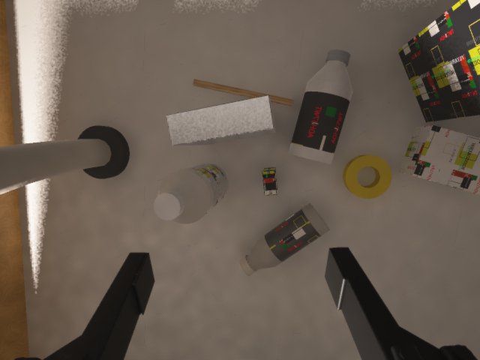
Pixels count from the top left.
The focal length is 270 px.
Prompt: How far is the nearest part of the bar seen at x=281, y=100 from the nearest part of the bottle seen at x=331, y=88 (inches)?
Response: 0.7

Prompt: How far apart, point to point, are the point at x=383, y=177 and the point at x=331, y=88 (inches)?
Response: 6.0

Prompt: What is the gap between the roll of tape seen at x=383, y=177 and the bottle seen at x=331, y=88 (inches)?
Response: 1.1

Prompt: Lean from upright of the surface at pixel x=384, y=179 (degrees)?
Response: 89

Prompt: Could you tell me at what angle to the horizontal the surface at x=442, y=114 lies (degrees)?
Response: 90

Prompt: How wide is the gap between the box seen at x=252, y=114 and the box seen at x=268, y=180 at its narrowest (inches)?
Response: 2.1

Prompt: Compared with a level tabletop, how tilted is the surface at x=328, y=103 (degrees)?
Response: 0

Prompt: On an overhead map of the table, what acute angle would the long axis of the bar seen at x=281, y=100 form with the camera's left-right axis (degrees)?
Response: 13

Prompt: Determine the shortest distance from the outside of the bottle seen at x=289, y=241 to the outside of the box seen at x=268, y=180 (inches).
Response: 1.7

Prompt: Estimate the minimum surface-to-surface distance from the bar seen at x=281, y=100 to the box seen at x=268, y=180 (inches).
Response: 3.8

